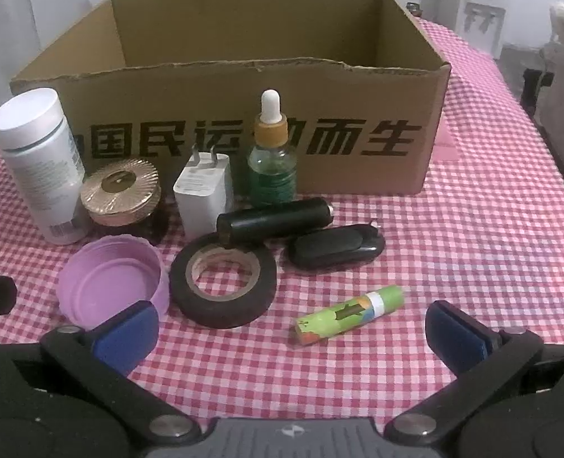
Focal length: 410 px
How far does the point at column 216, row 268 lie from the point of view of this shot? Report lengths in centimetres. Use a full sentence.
The range from the camera to the point at column 216, row 268 is 26.3 cm.
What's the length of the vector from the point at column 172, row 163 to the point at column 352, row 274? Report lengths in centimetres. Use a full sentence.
The point at column 172, row 163 and the point at column 352, row 274 are 14.6 cm apart.
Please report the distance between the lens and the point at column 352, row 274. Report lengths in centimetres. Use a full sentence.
From the viewpoint of this photo, the point at column 352, row 274 is 25.8 cm away.
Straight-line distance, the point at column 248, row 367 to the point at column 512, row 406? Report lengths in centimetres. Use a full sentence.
In the real scene, the point at column 248, row 367 and the point at column 512, row 406 are separated by 17.3 cm, point to point.
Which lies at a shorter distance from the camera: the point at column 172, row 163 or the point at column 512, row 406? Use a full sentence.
Of the point at column 172, row 163 and the point at column 512, row 406, the lower depth value goes to the point at column 512, row 406.
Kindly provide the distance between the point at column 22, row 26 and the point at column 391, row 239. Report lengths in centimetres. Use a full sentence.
The point at column 391, row 239 lies at a distance from the point at column 22, row 26 of about 145.8 cm.
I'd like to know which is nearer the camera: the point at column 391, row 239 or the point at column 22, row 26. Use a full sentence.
Between the point at column 391, row 239 and the point at column 22, row 26, the one closer to the camera is the point at column 391, row 239.
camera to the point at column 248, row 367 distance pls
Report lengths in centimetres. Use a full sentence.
Looking through the camera, the point at column 248, row 367 is about 21.4 cm away.
